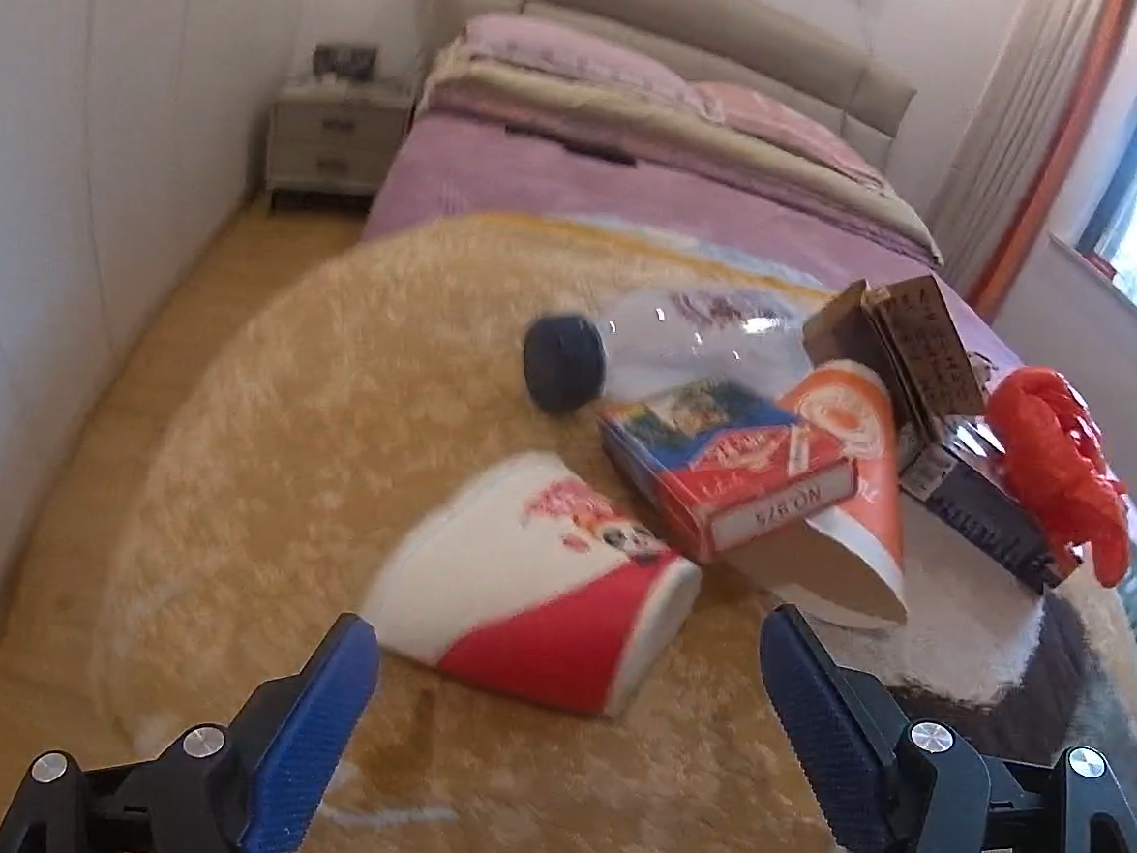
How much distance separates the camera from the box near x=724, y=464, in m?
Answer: 0.172
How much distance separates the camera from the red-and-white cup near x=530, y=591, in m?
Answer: 0.143
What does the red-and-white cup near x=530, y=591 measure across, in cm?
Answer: 7.1
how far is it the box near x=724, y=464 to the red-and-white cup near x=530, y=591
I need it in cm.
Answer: 6.9
